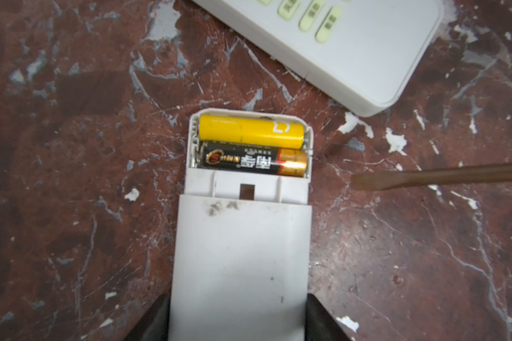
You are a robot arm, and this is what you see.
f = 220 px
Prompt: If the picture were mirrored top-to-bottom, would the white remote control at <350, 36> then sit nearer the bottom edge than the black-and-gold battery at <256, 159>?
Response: Yes

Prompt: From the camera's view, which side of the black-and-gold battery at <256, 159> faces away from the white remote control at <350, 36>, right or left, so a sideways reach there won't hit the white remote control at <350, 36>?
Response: Left

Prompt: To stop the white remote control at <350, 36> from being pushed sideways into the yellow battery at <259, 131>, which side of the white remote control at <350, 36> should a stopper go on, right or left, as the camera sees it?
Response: Left

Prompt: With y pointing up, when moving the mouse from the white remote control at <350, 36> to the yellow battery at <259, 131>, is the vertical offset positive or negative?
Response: Negative

